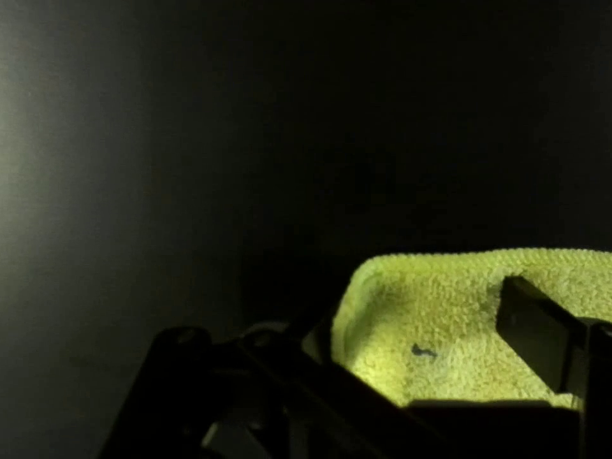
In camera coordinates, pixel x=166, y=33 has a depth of 5 in.
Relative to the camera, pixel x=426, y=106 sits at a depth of 5 in.
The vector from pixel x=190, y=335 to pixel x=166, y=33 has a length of 3 in.
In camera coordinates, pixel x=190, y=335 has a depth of 5 in.
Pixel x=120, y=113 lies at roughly 5 in from the camera.
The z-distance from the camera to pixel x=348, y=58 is 5 in.
